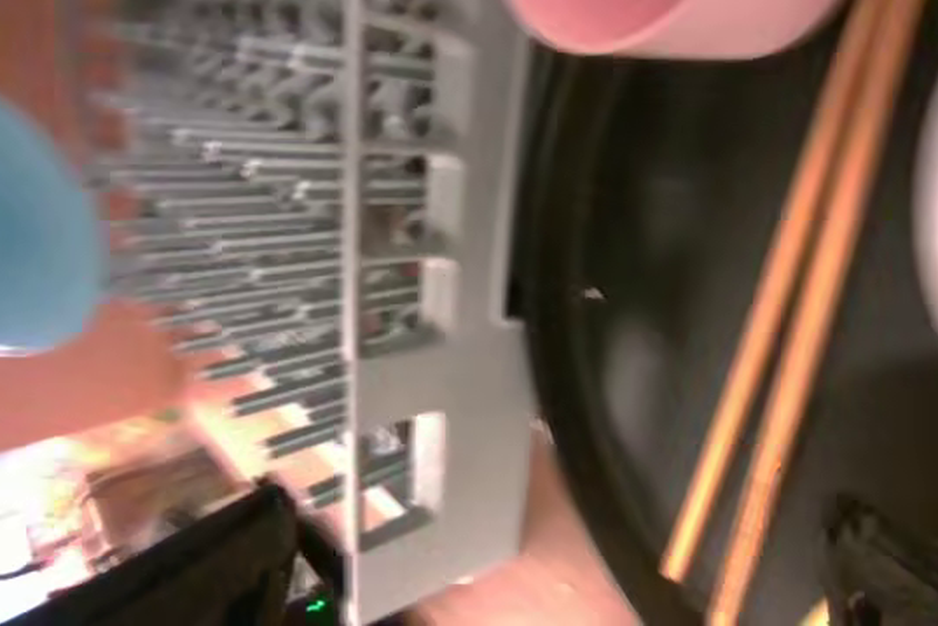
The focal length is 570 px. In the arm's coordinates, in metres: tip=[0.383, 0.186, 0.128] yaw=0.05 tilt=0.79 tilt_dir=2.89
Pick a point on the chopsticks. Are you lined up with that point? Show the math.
Chopsticks: at (804, 333)
Going straight down, the gripper lands at: (830, 355)
Error right in the picture ≈ -0.008 m
Error up in the picture ≈ 0.006 m
Picture right, in the arm's axes = (cos(yaw), sin(yaw)) = (cos(0.05), sin(0.05)) = (0.999, 0.050)
Picture up, in the arm's axes = (-sin(yaw), cos(yaw)) = (-0.050, 0.999)
Move = error right · picture right + error up · picture up = -0.008 · (0.999, 0.050) + 0.006 · (-0.050, 0.999) = (-0.008, 0.006) m
Target = tip + move = (0.383, 0.186) + (-0.008, 0.006) = (0.375, 0.192) m
Distance to move = √((-0.008)² + 0.006²) = 0.010 m
Lined up (within 0.02 m)? 0.010 < 0.02, so yes
